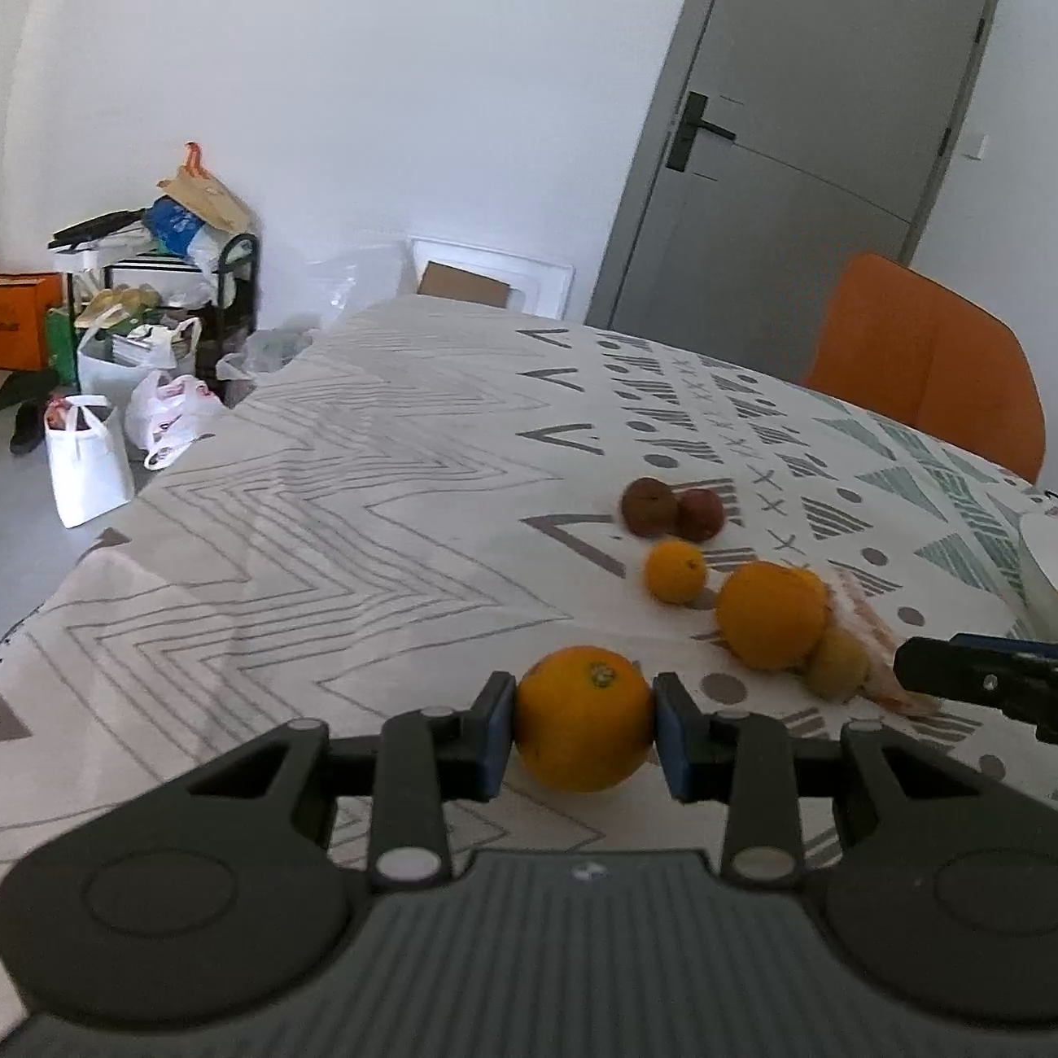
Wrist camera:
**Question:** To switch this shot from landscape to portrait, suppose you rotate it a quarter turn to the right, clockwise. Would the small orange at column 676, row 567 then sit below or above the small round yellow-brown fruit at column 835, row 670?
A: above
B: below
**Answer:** A

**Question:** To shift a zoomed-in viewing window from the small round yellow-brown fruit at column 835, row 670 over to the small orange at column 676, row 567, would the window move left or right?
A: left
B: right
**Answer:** A

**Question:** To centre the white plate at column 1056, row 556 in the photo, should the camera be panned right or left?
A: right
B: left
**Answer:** A

